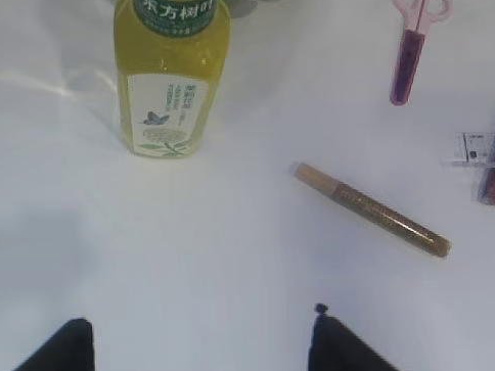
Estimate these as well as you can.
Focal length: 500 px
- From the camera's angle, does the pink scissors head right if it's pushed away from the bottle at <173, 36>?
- Yes.
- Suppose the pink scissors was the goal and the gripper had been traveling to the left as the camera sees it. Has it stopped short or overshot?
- Overshot.
